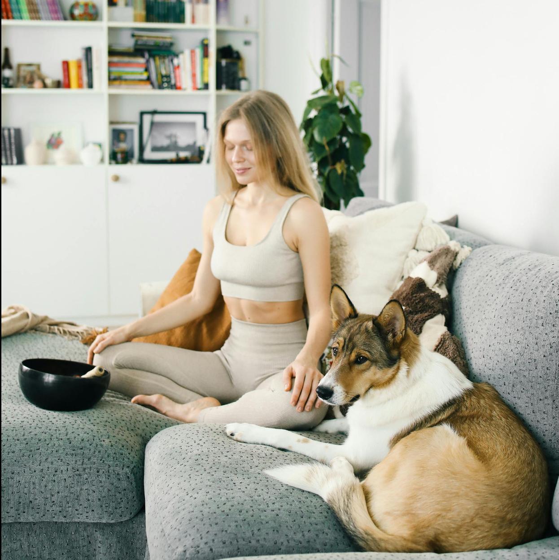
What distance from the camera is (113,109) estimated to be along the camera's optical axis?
4.62m

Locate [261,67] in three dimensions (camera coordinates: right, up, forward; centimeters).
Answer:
(-14, 164, 472)

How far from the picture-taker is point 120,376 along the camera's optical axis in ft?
6.19

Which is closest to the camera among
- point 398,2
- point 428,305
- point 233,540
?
point 233,540

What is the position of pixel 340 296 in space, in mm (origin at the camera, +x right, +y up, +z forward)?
(137, -37, 1366)

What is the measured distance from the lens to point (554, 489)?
111cm

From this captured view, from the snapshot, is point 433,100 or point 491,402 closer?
point 491,402

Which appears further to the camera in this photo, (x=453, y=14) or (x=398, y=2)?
(x=398, y=2)

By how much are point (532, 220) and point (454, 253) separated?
273 millimetres

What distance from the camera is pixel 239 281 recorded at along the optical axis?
1891 millimetres

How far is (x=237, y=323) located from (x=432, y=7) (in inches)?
61.6

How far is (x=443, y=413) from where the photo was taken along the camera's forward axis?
4.09 ft

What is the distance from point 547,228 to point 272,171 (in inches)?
32.3

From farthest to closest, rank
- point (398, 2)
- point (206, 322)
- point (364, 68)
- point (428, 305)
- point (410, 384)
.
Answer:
point (364, 68) > point (398, 2) > point (206, 322) > point (428, 305) > point (410, 384)

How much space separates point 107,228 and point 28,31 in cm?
155

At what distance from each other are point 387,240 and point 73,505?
114 cm

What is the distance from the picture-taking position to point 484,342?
136 cm

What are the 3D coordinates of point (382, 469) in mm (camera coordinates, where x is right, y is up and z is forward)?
(198, -367, 1184)

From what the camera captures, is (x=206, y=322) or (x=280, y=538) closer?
(x=280, y=538)

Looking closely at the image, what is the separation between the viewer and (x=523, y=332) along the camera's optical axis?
47.7 inches

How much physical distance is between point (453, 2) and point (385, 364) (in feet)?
5.35

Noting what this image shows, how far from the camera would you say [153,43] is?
449 centimetres

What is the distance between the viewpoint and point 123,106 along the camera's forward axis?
183 inches
